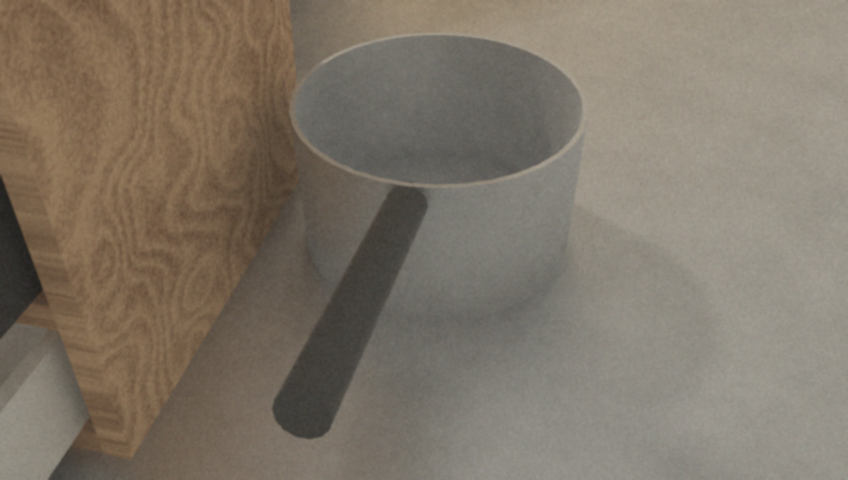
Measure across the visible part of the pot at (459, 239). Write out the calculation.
True size ≈ 15.3 cm
Edge pixels: (306, 231), (566, 246)
Apparent size = √((566 − 306)² + (246 − 231)²) = 260 px
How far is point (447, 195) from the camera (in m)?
0.448
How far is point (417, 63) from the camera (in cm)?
58.5
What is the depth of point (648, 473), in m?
0.427
